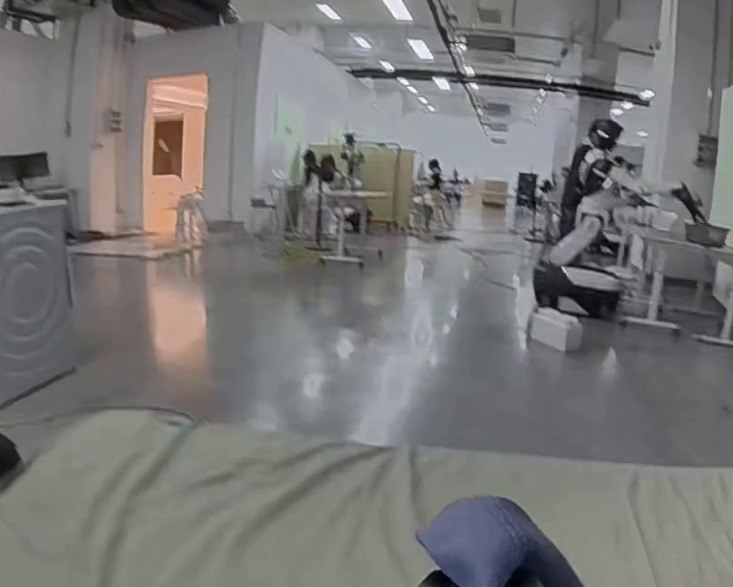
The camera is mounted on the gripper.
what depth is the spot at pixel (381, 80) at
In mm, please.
7128
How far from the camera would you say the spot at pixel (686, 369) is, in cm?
268.9
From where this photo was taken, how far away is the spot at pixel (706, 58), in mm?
4608
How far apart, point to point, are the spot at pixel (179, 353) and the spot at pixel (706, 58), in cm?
590.6
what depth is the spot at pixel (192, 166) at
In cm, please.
719.4
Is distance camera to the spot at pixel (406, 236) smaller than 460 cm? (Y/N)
N
